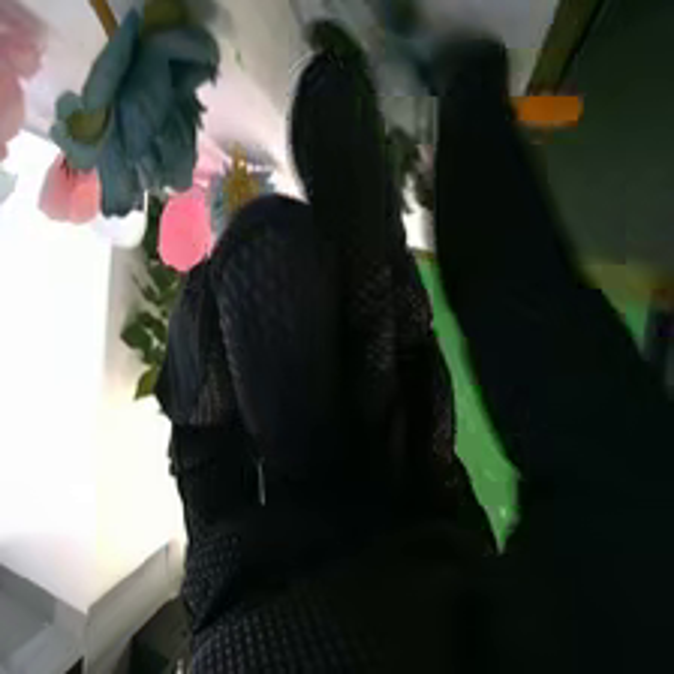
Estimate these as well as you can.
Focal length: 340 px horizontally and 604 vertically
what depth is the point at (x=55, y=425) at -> The depth is 2.58 metres.
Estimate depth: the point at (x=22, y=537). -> It's about 2.62 metres away.
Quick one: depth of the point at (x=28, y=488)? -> I'd estimate 2.61 metres.
